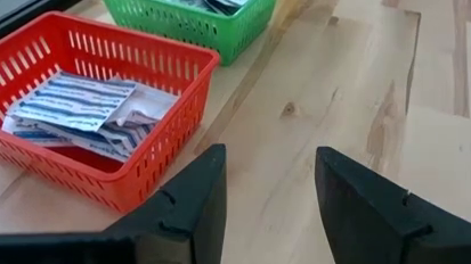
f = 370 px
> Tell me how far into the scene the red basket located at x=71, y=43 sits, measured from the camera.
29.3 centimeters
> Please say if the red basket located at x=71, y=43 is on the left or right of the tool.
left
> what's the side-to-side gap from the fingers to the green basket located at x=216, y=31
3.1 centimeters to the left
